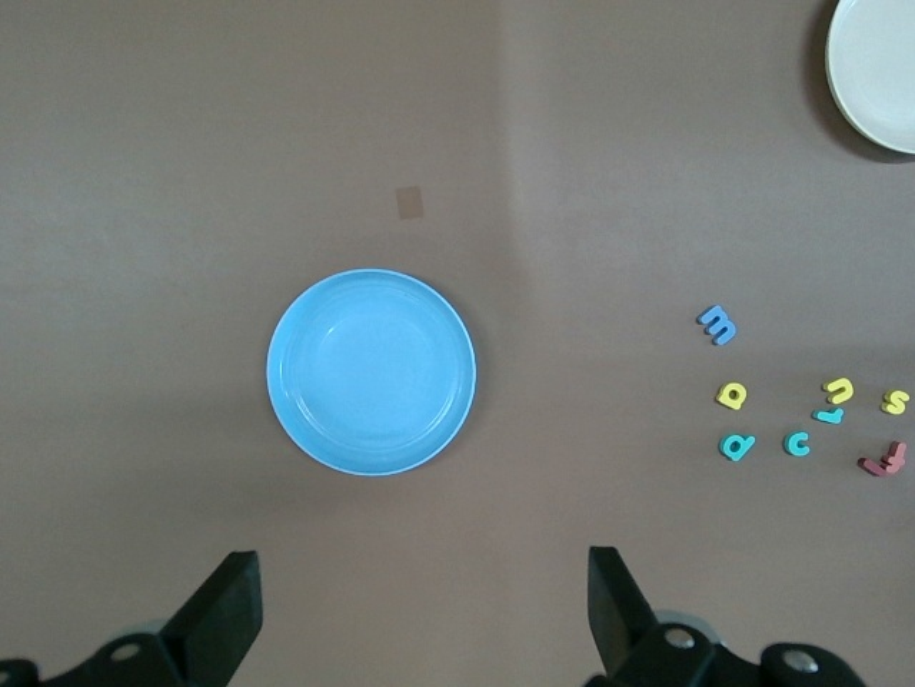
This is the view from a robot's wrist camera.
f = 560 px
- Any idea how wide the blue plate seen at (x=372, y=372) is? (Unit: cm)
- 19.9 centimeters
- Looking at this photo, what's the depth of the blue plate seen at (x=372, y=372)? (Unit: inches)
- 21.4 inches
